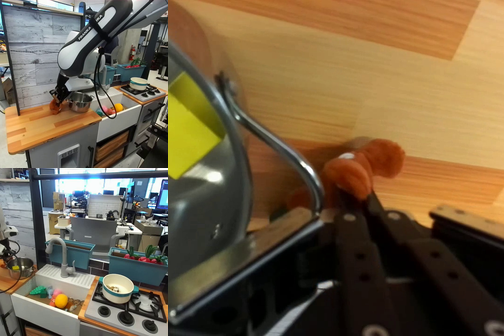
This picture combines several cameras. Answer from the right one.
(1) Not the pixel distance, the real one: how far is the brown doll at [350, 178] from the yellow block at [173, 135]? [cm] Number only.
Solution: 8
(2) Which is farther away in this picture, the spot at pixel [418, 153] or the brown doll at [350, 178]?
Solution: spot at pixel [418, 153]
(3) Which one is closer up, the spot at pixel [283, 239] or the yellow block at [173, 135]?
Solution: spot at pixel [283, 239]
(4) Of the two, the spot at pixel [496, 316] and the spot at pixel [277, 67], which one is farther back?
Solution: spot at pixel [277, 67]
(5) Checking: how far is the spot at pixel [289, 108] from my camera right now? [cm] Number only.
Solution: 18
